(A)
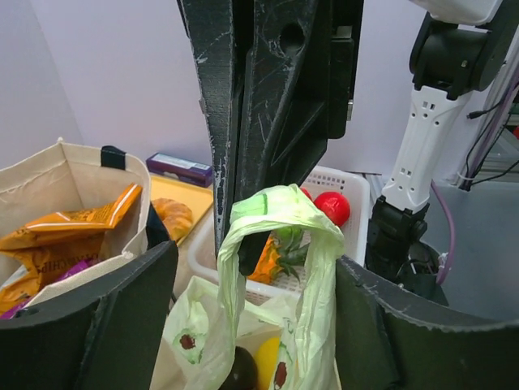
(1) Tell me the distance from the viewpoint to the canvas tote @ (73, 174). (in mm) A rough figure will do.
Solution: Along the camera's viewing axis, the canvas tote @ (73, 174) is 479 mm out.
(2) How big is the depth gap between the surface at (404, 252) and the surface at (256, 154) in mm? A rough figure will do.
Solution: Subtracting the depth of the surface at (256, 154) from that of the surface at (404, 252) gives 465 mm.
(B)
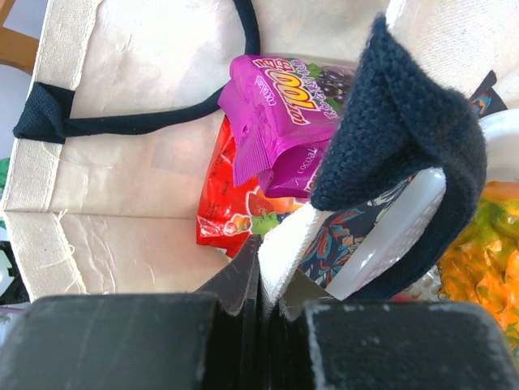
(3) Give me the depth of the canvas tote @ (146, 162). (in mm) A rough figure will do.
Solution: Judging by eye, the canvas tote @ (146, 162) is 280 mm from the camera.
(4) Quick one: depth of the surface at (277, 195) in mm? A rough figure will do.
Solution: The surface at (277, 195) has a depth from the camera of 206 mm.
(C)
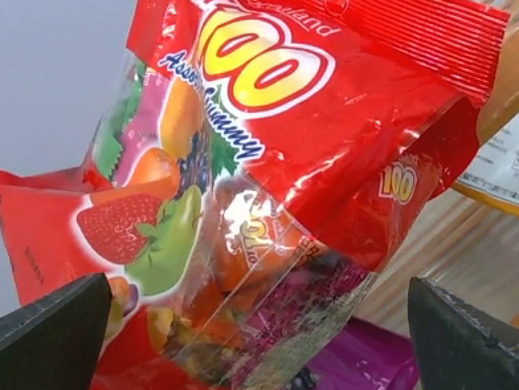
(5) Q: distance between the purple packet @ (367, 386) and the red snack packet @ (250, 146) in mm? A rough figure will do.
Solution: The distance separating the purple packet @ (367, 386) and the red snack packet @ (250, 146) is roughly 167 mm.
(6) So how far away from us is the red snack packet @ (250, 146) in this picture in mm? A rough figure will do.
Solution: Measured from the camera, the red snack packet @ (250, 146) is 131 mm away.
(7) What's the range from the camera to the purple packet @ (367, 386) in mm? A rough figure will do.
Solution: Judging by eye, the purple packet @ (367, 386) is 248 mm from the camera.
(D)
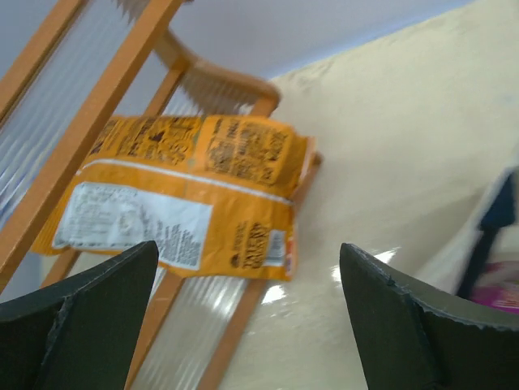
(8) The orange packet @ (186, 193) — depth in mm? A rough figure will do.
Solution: The orange packet @ (186, 193) sits 300 mm from the camera.
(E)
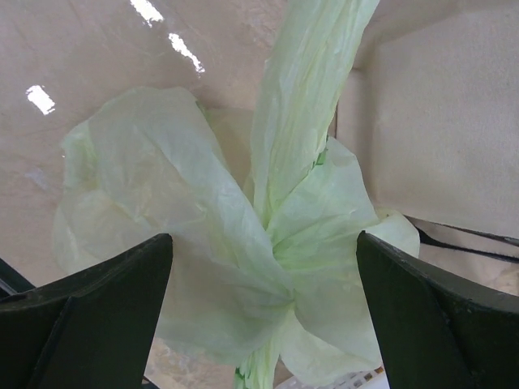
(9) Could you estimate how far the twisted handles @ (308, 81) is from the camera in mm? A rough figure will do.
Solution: Along the camera's viewing axis, the twisted handles @ (308, 81) are 132 mm out.
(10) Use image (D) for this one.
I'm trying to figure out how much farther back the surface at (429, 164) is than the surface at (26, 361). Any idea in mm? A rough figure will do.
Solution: The extra depth of the surface at (429, 164) over the surface at (26, 361) is 369 mm.
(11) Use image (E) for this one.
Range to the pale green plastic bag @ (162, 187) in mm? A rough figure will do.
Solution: The pale green plastic bag @ (162, 187) sits 152 mm from the camera.
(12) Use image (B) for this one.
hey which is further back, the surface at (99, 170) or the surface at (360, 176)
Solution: Between the surface at (99, 170) and the surface at (360, 176), the object deeper in the scene is the surface at (99, 170).
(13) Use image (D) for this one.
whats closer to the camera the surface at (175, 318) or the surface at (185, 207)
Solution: Comparing how far the surface at (175, 318) and the surface at (185, 207) are from the camera, the nearer is the surface at (185, 207).
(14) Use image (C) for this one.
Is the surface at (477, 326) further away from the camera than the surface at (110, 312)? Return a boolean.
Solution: False
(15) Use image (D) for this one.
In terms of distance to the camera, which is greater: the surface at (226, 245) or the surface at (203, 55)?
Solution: As for the surface at (226, 245) and the surface at (203, 55), the farther away is the surface at (203, 55).
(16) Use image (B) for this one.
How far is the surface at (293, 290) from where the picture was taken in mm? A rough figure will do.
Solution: Seen from the camera, the surface at (293, 290) lies at a depth of 81 mm.
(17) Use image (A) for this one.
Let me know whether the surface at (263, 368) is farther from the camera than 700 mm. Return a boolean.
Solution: False
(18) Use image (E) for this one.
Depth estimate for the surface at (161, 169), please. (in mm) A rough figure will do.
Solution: The surface at (161, 169) lies at roughly 153 mm from the camera.
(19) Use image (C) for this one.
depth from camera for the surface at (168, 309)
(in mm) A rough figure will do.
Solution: The camera is separated from the surface at (168, 309) by 137 mm.
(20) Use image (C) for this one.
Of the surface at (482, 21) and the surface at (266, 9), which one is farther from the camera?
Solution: Between the surface at (266, 9) and the surface at (482, 21), the object deeper in the scene is the surface at (266, 9).
